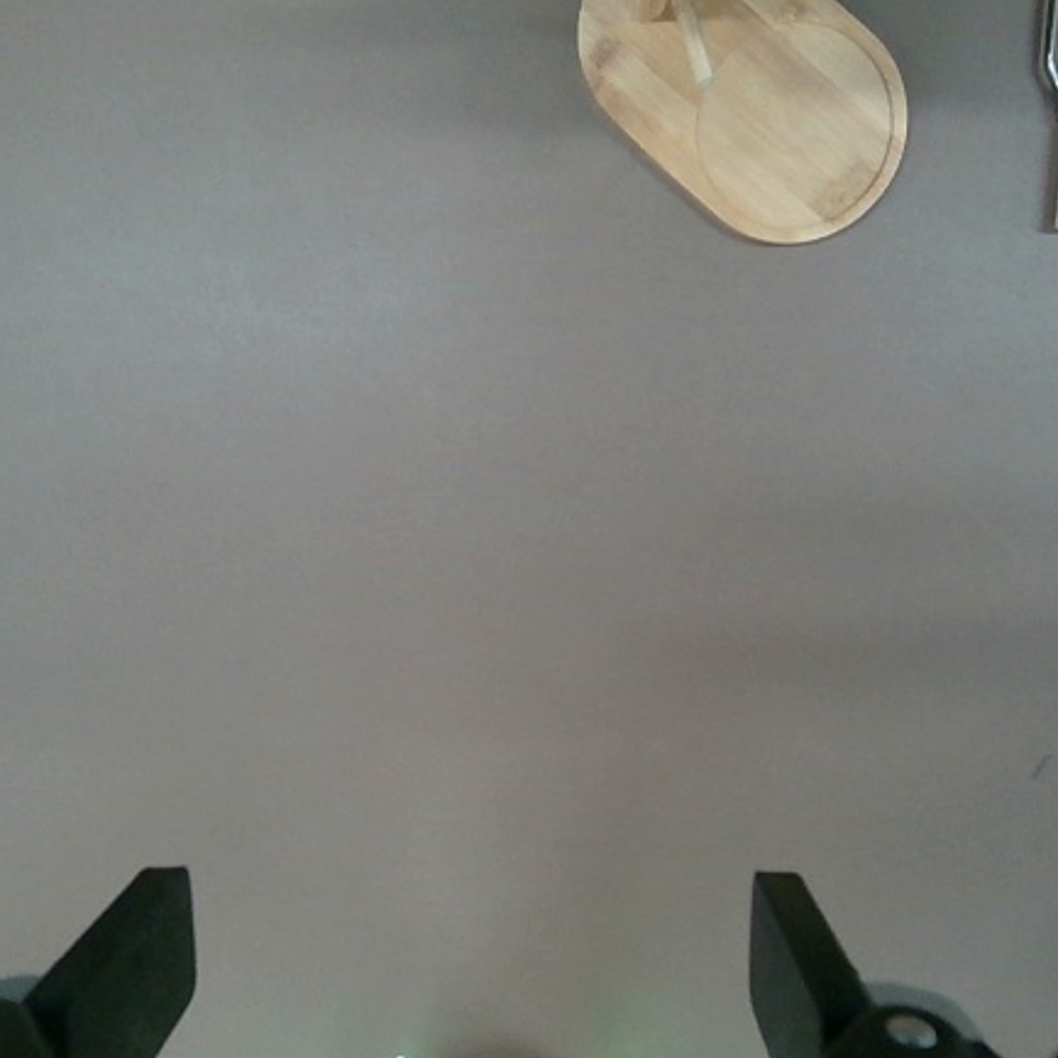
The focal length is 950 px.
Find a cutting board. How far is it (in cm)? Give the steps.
Location: (785, 145)
Opposite edges: (602, 108), (905, 108)
Span in the image = 905 - 602 = 303 px
Real span ≈ 18.4 cm
Distance = focal length * real span / span in the image = 950 * 18.4 / 303 = 57.7 cm
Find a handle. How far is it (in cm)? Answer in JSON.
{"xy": [1051, 28], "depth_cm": 56.6}
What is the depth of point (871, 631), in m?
0.65
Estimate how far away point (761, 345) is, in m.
0.61
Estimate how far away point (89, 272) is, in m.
0.62
